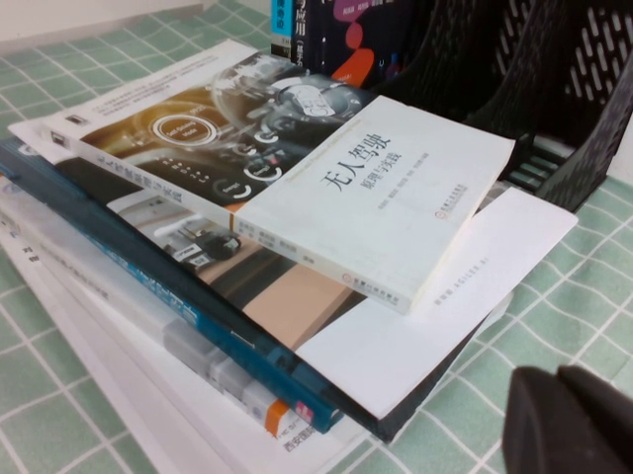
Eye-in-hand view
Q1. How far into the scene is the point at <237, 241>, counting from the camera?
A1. 33.5 centimeters

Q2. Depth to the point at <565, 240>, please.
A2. 49.4 centimeters

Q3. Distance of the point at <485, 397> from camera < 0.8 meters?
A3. yep

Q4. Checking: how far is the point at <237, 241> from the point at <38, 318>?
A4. 15.6 centimeters

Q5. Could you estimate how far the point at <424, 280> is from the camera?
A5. 30.5 centimeters

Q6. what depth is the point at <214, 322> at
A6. 31.4 centimeters

